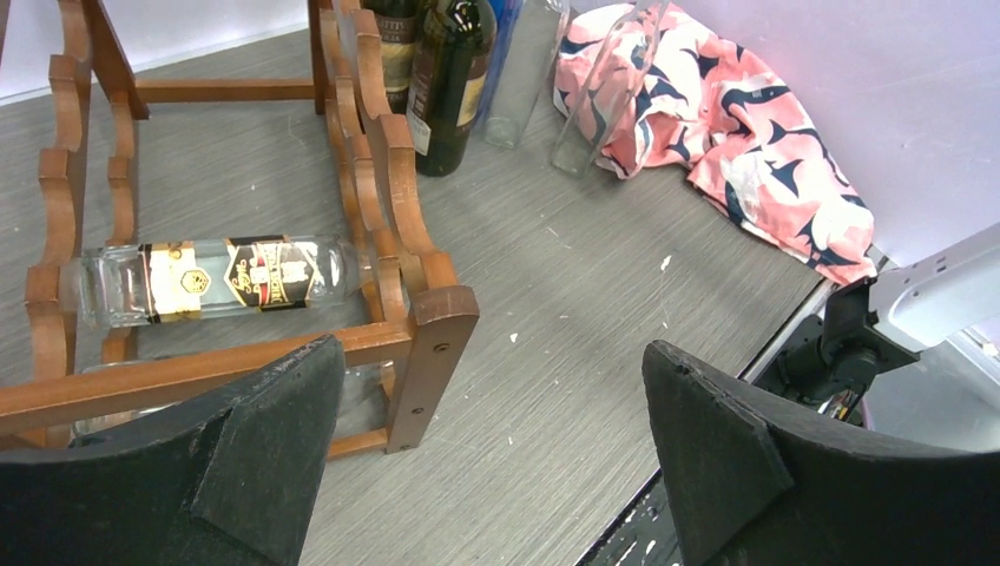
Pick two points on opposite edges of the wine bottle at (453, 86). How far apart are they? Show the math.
Physical size ≈ 7.0 cm
Edge pixels: (412, 76), (480, 94)
Size in the image = √((480 - 412)² + (94 - 76)²) = 70 px
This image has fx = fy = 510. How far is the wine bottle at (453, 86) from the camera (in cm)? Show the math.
Distance = focal length · physical size / size in the image = 510 · 7.0 / 70 = 51.0 cm
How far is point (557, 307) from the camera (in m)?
0.563
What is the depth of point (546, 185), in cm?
65.1
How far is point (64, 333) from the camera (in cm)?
30.1
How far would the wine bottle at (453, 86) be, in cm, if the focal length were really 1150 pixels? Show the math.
Distance = focal length · physical size / size in the image = 1150 · 7.0 / 70 = 115.0 cm
